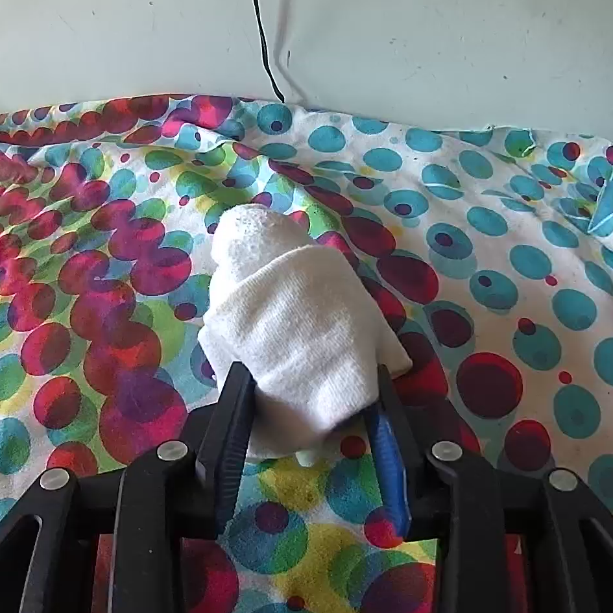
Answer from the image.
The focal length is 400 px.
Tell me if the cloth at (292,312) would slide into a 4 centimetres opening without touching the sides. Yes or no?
No
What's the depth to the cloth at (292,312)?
The depth at the cloth at (292,312) is 11.0 centimetres.
